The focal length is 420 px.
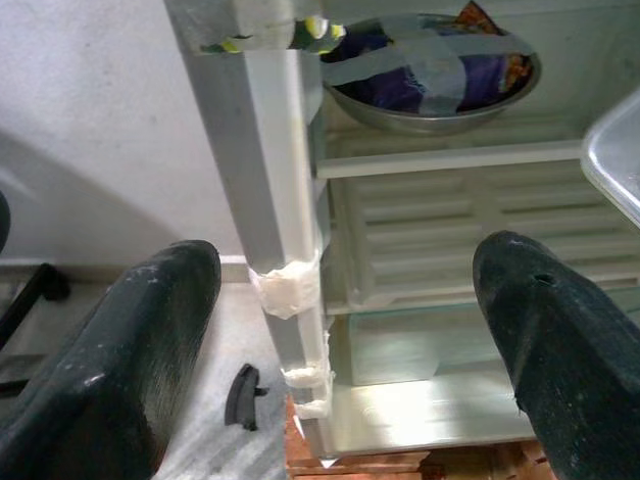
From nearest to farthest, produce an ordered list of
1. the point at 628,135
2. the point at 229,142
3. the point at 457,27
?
the point at 229,142, the point at 628,135, the point at 457,27

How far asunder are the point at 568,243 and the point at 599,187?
26.1cm

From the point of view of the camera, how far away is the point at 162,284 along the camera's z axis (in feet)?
0.235

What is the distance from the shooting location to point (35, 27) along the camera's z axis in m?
0.537

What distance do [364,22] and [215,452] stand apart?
28.33 inches

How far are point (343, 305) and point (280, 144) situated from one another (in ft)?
0.848

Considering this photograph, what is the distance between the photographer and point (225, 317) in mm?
897

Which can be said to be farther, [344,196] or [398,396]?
[398,396]

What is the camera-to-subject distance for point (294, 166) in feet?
0.524

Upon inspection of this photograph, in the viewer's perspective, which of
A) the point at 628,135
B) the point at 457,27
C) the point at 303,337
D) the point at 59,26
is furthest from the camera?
the point at 59,26

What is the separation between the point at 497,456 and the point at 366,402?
1.020 ft

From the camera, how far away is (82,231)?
85.3 cm

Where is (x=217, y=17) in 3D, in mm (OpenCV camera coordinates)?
(-26, -57, 107)

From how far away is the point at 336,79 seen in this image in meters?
0.291

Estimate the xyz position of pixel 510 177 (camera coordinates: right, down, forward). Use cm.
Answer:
(21.1, -6.9, 46.0)

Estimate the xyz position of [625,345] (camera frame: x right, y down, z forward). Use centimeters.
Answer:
(4.3, 1.5, 5.9)

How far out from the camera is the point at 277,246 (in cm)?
18.8

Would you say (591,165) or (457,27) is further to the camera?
(457,27)

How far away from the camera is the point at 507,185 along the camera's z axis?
1.486ft

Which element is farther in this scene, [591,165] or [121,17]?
[121,17]

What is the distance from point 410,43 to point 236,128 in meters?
0.221

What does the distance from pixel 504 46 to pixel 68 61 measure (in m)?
0.563

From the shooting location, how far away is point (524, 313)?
77mm
